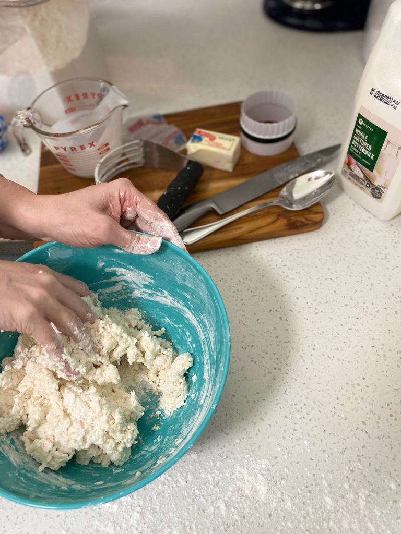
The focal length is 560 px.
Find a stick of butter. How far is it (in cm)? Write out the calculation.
Pixel: (214, 149)
Endpoints: (187, 142), (239, 155)
Size in pixels = sqrt((239 - 187)^2 + (155 - 142)^2) = 54 px
Physical size: about 7.8 cm
Distance = focal length * physical size / size in pixels = 560 * 7.8 / 54 = 80.9 cm
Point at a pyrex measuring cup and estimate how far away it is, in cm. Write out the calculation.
Pixel: (75, 122)
Endpoints: (14, 132), (121, 114)
Size in pixels = sqrt((121 - 14)^2 + (132 - 114)^2) = 109 px
Physical size: about 15.8 cm
Distance = focal length * physical size / size in pixels = 560 * 15.8 / 109 = 81.2 cm
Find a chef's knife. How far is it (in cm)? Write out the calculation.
Pixel: (252, 187)
Endpoints: (174, 223), (339, 146)
Size in pixels = sqrt((339 - 174)^2 + (223 - 146)^2) = 182 px
Physical size: about 25.6 cm
Distance = focal length * physical size / size in pixels = 560 * 25.6 / 182 = 78.8 cm
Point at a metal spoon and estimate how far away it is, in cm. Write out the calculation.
Pixel: (286, 199)
Endpoints: (183, 239), (333, 178)
Size in pixels = sqrt((333 - 183)^2 + (239 - 178)^2) = 162 px
Physical size: about 22.3 cm
Distance = focal length * physical size / size in pixels = 560 * 22.3 / 162 = 77.1 cm
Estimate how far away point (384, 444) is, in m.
0.622
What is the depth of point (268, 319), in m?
0.706
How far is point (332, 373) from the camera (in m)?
0.663
